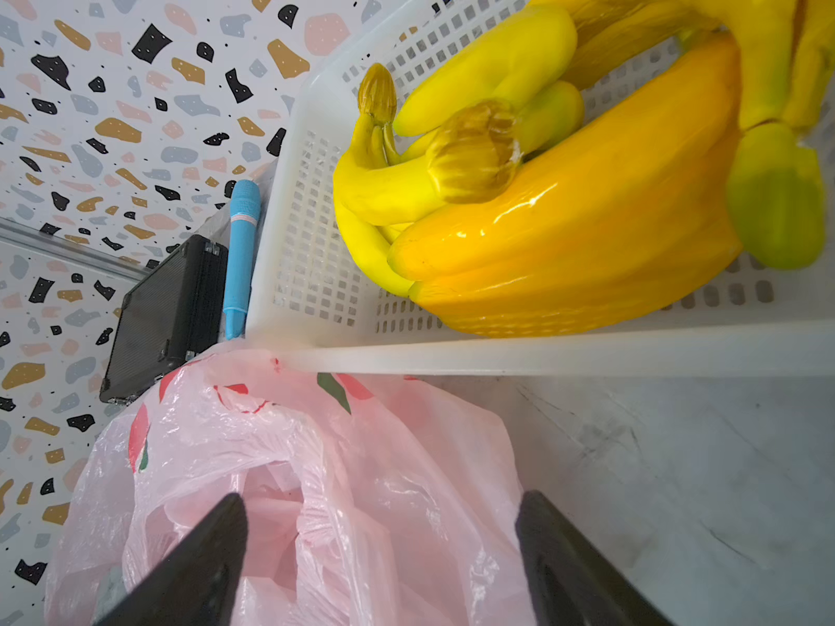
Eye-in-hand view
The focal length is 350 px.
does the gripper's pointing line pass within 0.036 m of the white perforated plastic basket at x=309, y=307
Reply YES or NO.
NO
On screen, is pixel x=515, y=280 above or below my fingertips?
above
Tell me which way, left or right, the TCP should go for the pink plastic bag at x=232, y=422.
left
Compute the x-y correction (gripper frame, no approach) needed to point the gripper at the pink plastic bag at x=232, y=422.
0.084 m to the left, then 0.049 m down
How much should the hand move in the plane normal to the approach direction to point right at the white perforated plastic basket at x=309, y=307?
0.064 m to the left, then 0.040 m down
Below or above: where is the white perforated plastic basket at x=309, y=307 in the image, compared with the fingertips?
above
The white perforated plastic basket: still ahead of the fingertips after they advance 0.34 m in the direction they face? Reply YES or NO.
NO
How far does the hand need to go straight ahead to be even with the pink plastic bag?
0.083 m
